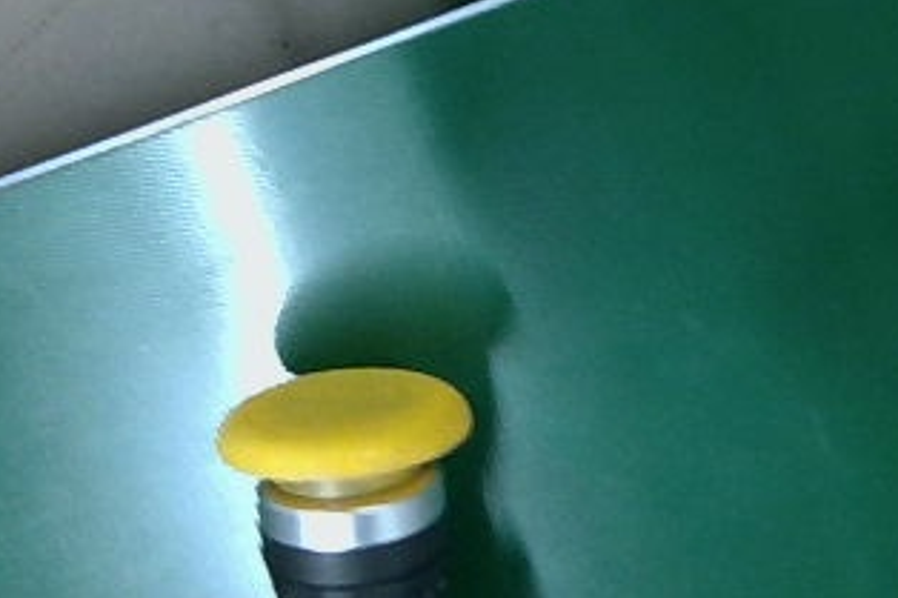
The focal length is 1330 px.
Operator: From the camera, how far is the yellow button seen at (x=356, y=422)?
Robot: The yellow button seen at (x=356, y=422) sits 7.7 in from the camera.
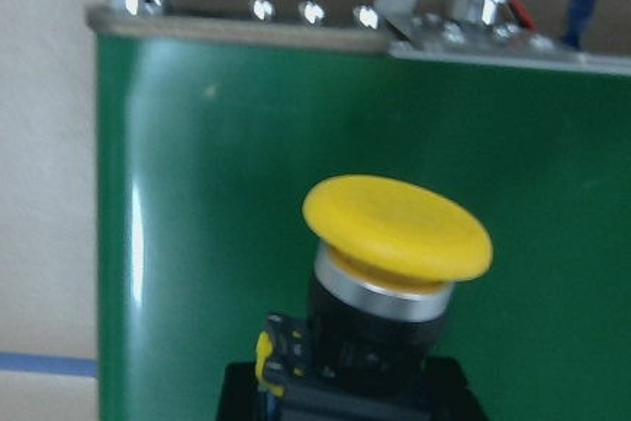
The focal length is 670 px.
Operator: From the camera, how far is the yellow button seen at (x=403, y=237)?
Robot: The yellow button seen at (x=403, y=237) sits 5.5 in from the camera.
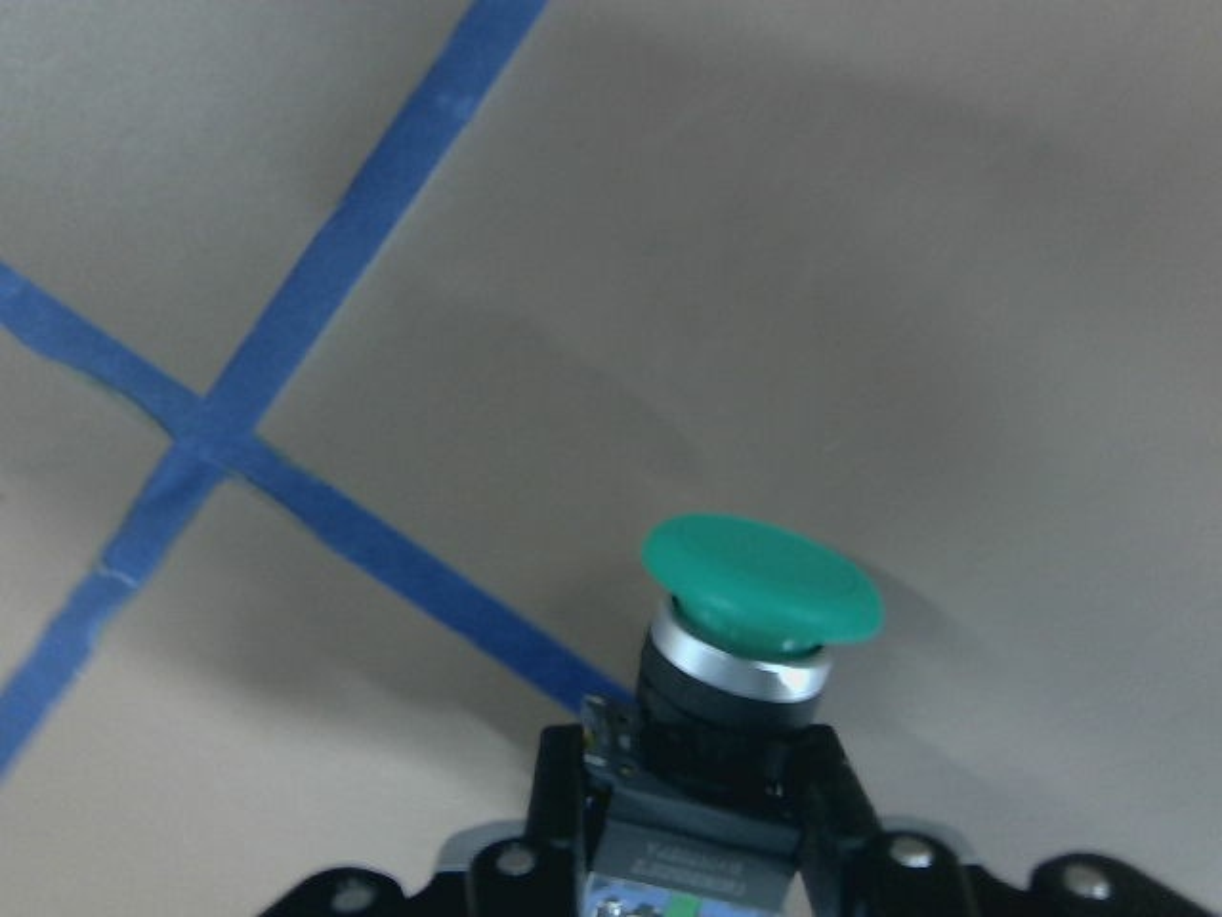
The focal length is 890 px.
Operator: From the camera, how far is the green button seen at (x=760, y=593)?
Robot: The green button seen at (x=760, y=593) sits 5.6 in from the camera.
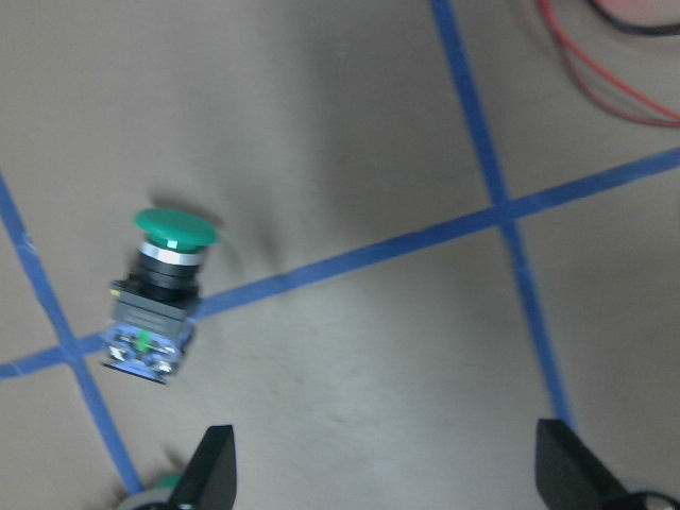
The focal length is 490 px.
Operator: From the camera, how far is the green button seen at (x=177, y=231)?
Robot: The green button seen at (x=177, y=231) sits 8.8 in from the camera.
